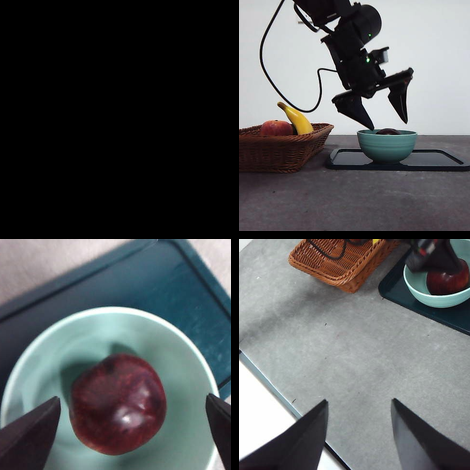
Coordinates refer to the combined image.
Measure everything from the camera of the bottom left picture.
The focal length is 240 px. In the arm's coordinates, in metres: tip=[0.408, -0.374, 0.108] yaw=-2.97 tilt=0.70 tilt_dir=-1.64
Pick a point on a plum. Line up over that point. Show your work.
Plum: at (118, 404)
Where the gripper would land: (130, 404)
Gap right in the picture: about -0.007 m
Gap up in the picture: about 0.000 m
Picture right, in the arm's axes = (cos(yaw), sin(yaw)) = (cos(-2.97), sin(-2.97)) = (-0.985, -0.171)
Picture up, in the arm's axes = (-sin(yaw), cos(yaw)) = (0.171, -0.985)
Move = gap right * picture right + gap up * picture up = -0.007 * (-0.985, -0.171) + 0.000 * (0.171, -0.985) = (0.007, 0.001) m
New position = tip + move = (0.408, -0.374) + (0.007, 0.001) = (0.415, -0.373) m
Length of the move = sqrt(0.007^2 + 0.001^2) = 0.007 m
Already lined up (within 0.02 m)? 0.007 < 0.02, so yes
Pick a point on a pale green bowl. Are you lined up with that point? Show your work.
Pale green bowl: at (183, 369)
Where the gripper would land: (130, 404)
Gap right in the picture: about 0.039 m
Gap up in the picture: about 0.024 m
Picture right, in the arm's axes = (cos(yaw), sin(yaw)) = (cos(-2.97), sin(-2.97)) = (-0.985, -0.171)
Picture up, in the arm's axes = (-sin(yaw), cos(yaw)) = (0.171, -0.985)
Move = gap right * picture right + gap up * picture up = 0.039 * (-0.985, -0.171) + 0.024 * (0.171, -0.985) = (-0.034, -0.030) m
New position = tip + move = (0.408, -0.374) + (-0.034, -0.030) = (0.374, -0.404) m
Length of the move = sqrt((-0.034)^2 + (-0.030)^2) = 0.045 m
Lined up (within 0.02 m)? 0.045 >= 0.02, so no
